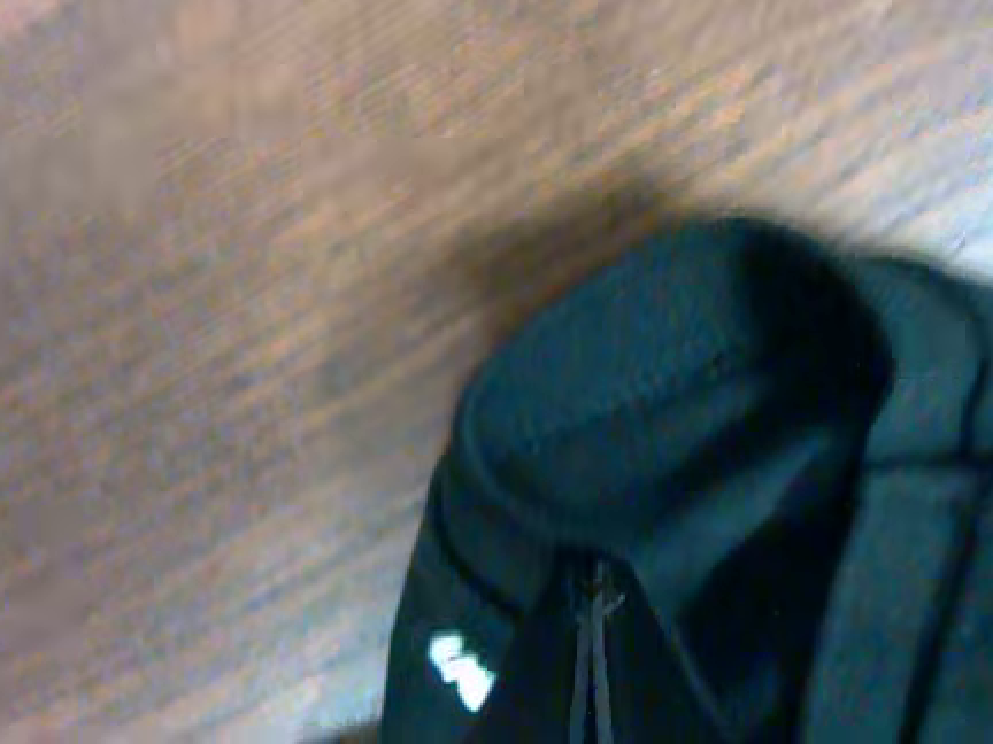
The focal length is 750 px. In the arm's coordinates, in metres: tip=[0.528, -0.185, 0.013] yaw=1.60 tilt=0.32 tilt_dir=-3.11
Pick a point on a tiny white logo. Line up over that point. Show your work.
Tiny white logo: pixel (463, 671)
Spot straight below the gripper: (593, 561)
Error right in the picture ≈ -0.020 m
Error up in the picture ≈ -0.017 m
Picture right, in the arm's axes = (cos(yaw), sin(yaw)) = (cos(1.60), sin(1.60)) = (-0.029, 1.000)
Picture up, in the arm's axes = (-sin(yaw), cos(yaw)) = (-1.000, -0.029)
Move = error right · picture right + error up · picture up = -0.020 · (-0.029, 1.000) + (-0.017) · (-1.000, -0.029) = (0.018, -0.020) m
New position = tip + move = (0.528, -0.185) + (0.018, -0.020) = (0.546, -0.205) m
Distance to move = √(0.018² + (-0.020)²) = 0.027 m
Lined up to begin with (within 0.02 m)? 0.027 ≥ 0.02, so no
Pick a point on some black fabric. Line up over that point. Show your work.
Black fabric: pixel (957, 517)
Spot straight below the gripper: (593, 561)
Error right in the picture ≈ 0.047 m
Error up in the picture ≈ 0.010 m
Picture right, in the arm's axes = (cos(yaw), sin(yaw)) = (cos(1.60), sin(1.60)) = (-0.029, 1.000)
Picture up, in the arm's axes = (-sin(yaw), cos(yaw)) = (-1.000, -0.029)
Move = error right · picture right + error up · picture up = 0.047 · (-0.029, 1.000) + 0.010 · (-1.000, -0.029) = (-0.011, 0.047) m
New position = tip + move = (0.528, -0.185) + (-0.011, 0.047) = (0.517, -0.138) m
Distance to move = √((-0.011)² + 0.047²) = 0.048 m
Lined up to begin with (within 0.02 m)? 0.048 ≥ 0.02, so no
